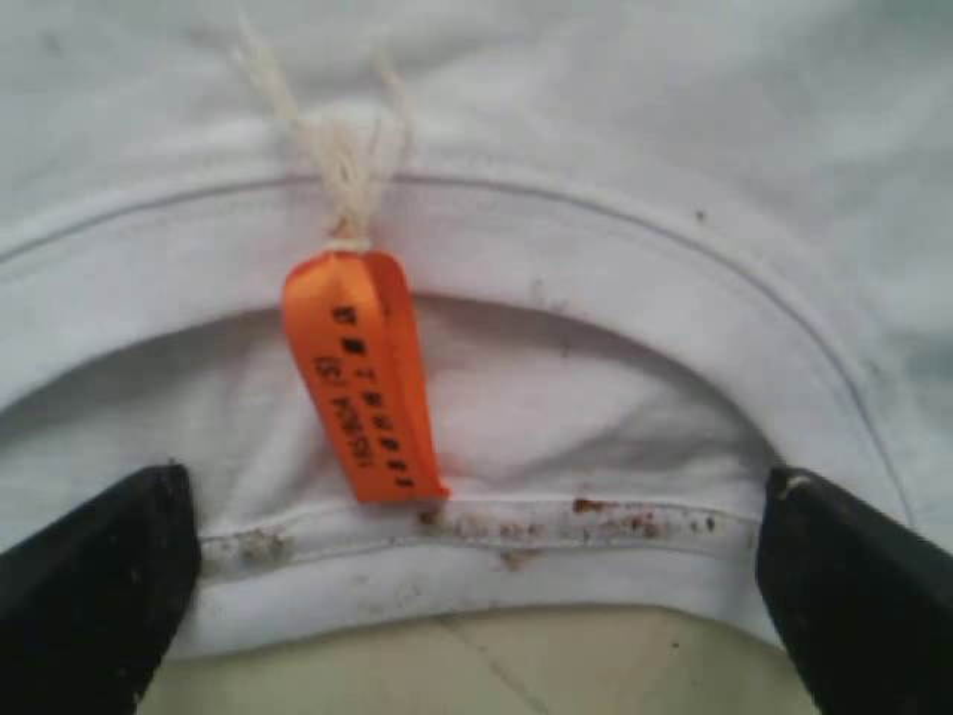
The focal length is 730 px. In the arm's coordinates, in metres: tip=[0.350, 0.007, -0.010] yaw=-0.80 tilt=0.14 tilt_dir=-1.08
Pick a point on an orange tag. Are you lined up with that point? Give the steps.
Orange tag: at (365, 374)
Where the gripper would land: (473, 474)
Offset right in the image: about -0.017 m
Offset up in the image: about 0.031 m
Image right, in the arm's axes = (cos(yaw), sin(yaw)) = (cos(-0.80), sin(-0.80)) = (0.697, -0.717)
Image up, in the arm's axes = (-sin(yaw), cos(yaw)) = (0.717, 0.697)
Move = offset right * image right + offset up * image up = -0.017 * (0.697, -0.717) + 0.031 * (0.717, 0.697) = (0.010, 0.034) m
Target = tip + move = (0.350, 0.007) + (0.010, 0.034) = (0.360, 0.041) m
Length of the move = sqrt(0.010^2 + 0.034^2) = 0.035 m
Lined up (within 0.02 m)? 0.035 >= 0.02, so no
